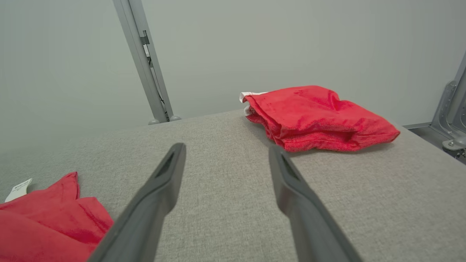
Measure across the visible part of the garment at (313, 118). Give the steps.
Actual size ≈ 17.3 cm
Opposite edges: (248, 119), (381, 117)
Size in the image = √((381 - 248)² + (119 - 117)²) = 133 px
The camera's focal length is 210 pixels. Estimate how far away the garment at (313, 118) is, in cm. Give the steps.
Depth = focal length · actual size / size in the image = 210 · 17.3 / 133 = 27.3 cm
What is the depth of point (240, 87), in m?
0.655
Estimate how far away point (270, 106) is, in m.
0.288
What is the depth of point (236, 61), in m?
0.612
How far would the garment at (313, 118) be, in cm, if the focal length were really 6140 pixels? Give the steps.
Depth = focal length · actual size / size in the image = 6140 · 17.3 / 133 = 798.7 cm
